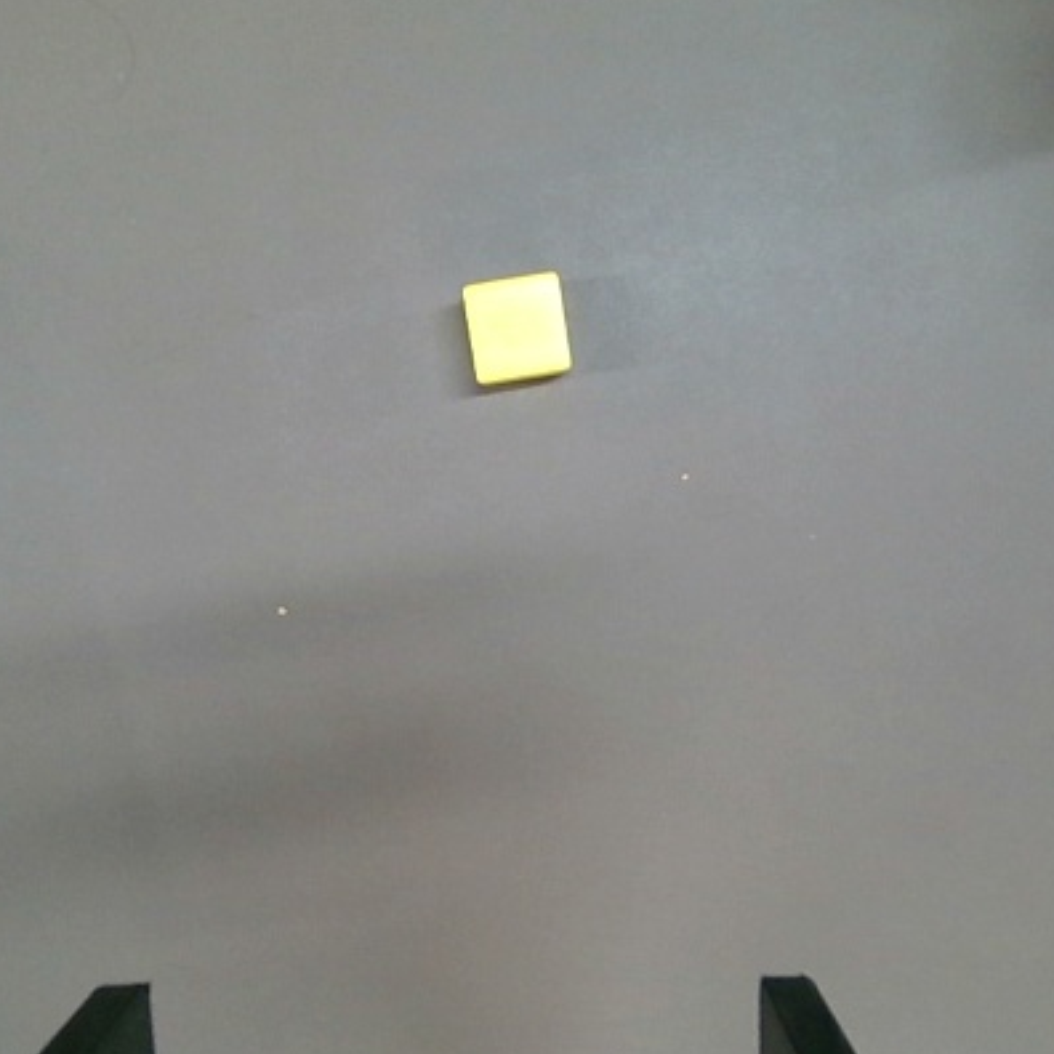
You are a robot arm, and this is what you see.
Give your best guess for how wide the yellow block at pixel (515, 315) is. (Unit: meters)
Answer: Around 0.051 m
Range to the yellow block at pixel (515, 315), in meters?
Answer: Around 0.527 m
